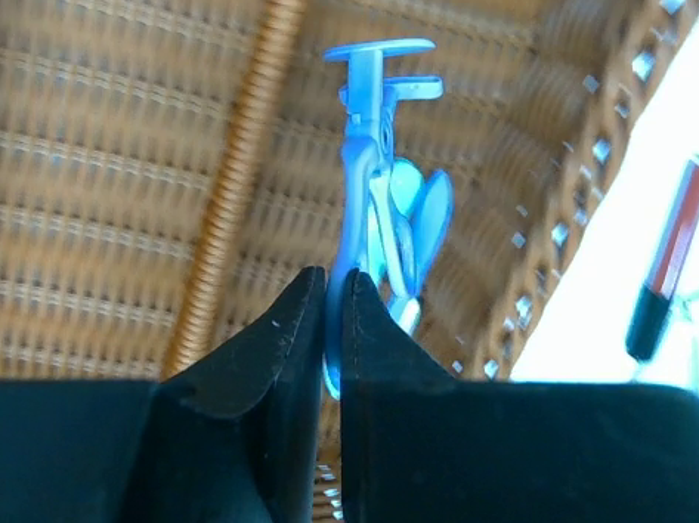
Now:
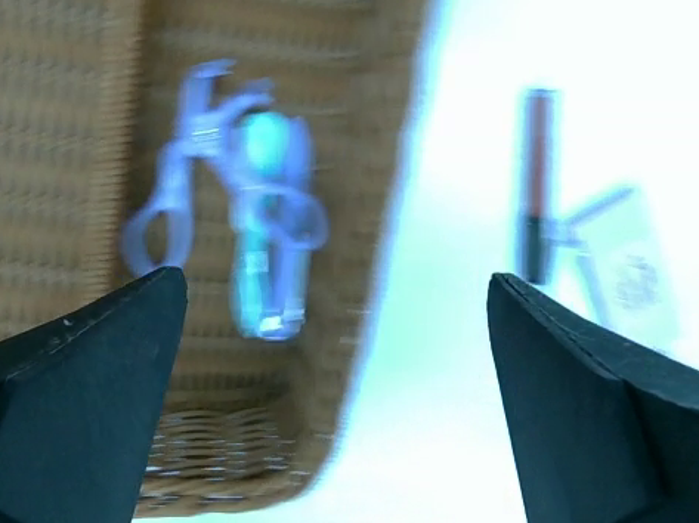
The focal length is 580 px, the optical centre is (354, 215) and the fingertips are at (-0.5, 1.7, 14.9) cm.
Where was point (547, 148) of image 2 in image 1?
[689, 220]
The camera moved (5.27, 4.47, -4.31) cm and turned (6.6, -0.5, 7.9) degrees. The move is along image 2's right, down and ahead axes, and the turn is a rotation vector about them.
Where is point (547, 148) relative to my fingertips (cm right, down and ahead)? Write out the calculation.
Same point in image 1: (689, 220)
Lens distortion: small
With the camera's turn undone = (689, 220) rotated by (-6.6, 0.5, -7.9) degrees = (699, 240)
Disparity in x = 699 - 547 = 152 px
Pixels from centre = 699 - 354 = 345 px
Depth = (focal length × move right - pixels from centre × move ahead) / disparity = (580 × 5.27 - 345 × (-4.31)) / 152 = (3056.6 - (-1486.95)) / 152 = 4543.55 / 152 = 29.9 cm
Right of the camera = (x - centre x) × depth / focal length = (547 - 354) × 29.9 / 580 = 9.9 cm
Down from the camera = (y - centre y) × depth / focal length = (148 - 215) × 29.9 / 580 = -3.5 cm
From the fingertips = (right, down, depth) - fingertips = (9.9, -3.5, 29.9) - (-0.5, 1.7, 14.9) = (10.4, -5.2, 15.0) cm
Between the fingers? no
